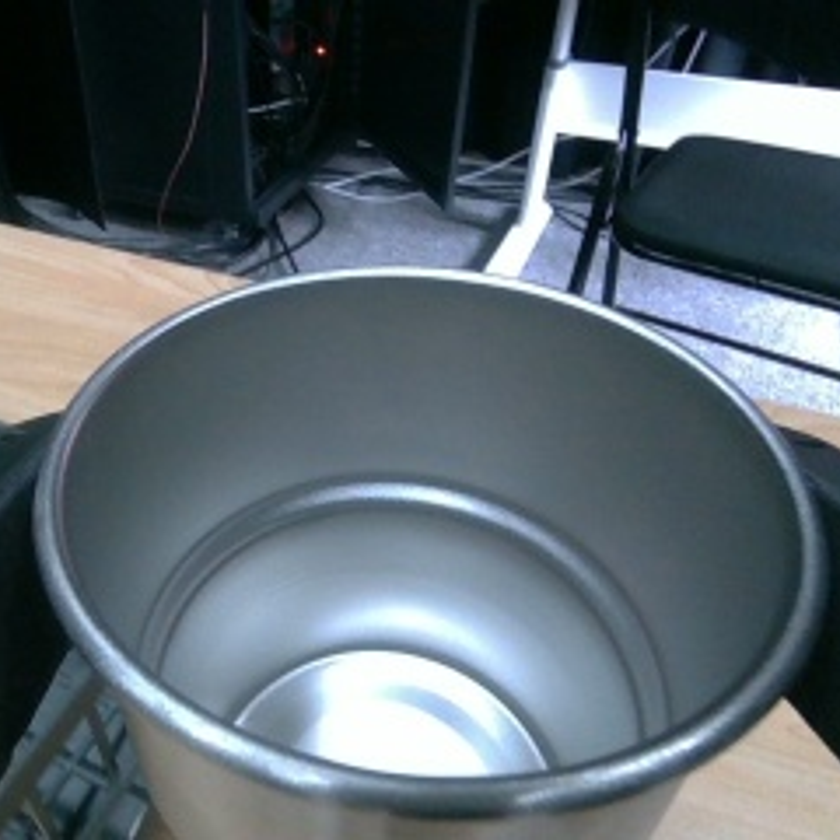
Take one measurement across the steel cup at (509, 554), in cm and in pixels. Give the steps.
Actual span: about 7.1 cm
Endpoints: (40, 554), (824, 554)
Apparent span = 824 - 40 = 784 px
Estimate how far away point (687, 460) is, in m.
0.09
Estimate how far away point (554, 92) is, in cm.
157.8
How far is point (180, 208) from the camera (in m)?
1.68
